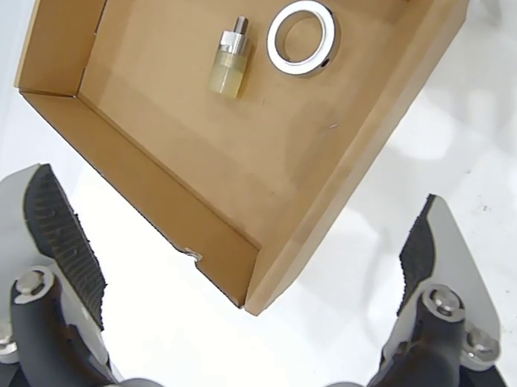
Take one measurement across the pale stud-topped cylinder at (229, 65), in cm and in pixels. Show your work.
Actual span: about 6.1 cm
Edges: (222, 95), (242, 16)
Span in pixels = sqrt((242 - 222)^2 + (95 - 16)^2) = 81 px
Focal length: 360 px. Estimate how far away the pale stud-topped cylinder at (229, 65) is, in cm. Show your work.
Depth = focal length * actual span / span in pixels = 360 * 6.1 / 81 = 27.1 cm
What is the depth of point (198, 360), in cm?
33.8
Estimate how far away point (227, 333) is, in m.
0.318
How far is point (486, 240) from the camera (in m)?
0.206
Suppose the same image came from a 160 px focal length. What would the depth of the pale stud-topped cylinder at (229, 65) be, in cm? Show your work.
Depth = focal length * actual span / span in pixels = 160 * 6.1 / 81 = 12.0 cm
